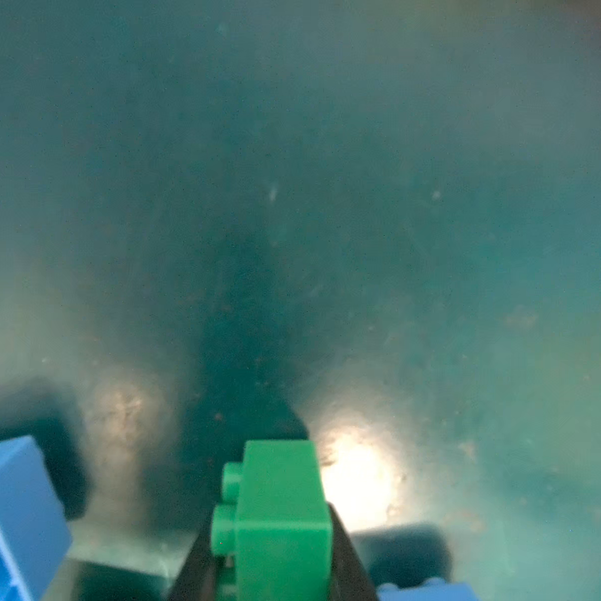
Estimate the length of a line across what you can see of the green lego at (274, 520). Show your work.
True size ≈ 2.6 cm
Endpoints: (213, 520), (330, 520)
Size in the image = 330 − 213 = 117 px
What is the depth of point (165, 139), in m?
0.080
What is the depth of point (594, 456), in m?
0.107
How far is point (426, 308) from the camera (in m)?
0.093
